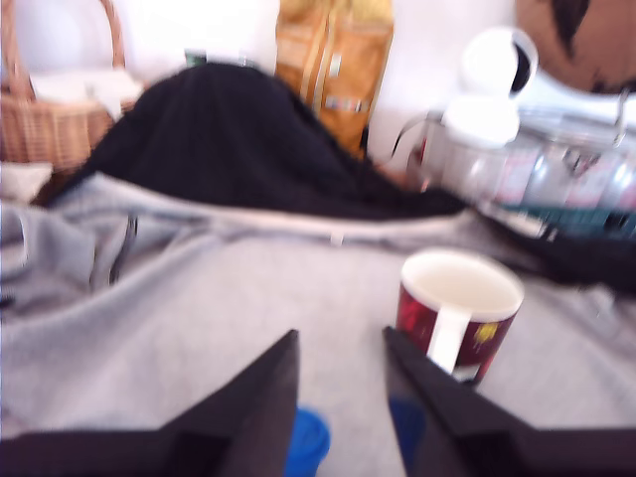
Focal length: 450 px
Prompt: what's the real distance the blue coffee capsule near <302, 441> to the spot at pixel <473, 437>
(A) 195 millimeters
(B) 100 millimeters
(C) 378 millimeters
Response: A

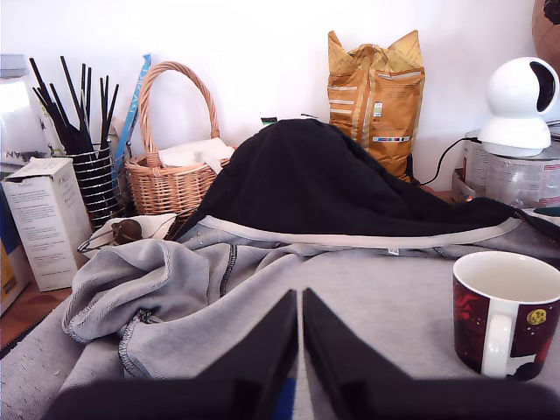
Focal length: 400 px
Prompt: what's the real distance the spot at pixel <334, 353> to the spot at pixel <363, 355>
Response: 6 millimeters.

